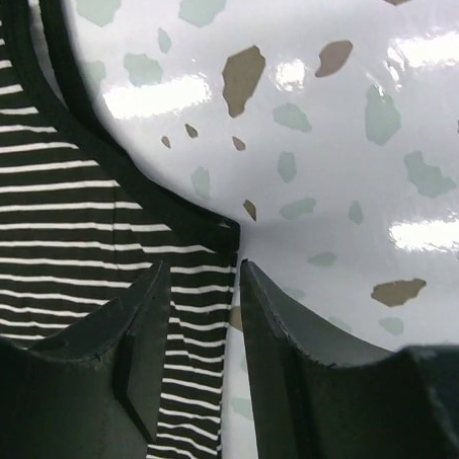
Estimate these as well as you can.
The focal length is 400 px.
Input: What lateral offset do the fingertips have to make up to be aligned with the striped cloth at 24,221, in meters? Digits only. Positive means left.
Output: +0.087
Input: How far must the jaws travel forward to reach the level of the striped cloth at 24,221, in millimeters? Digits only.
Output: 42
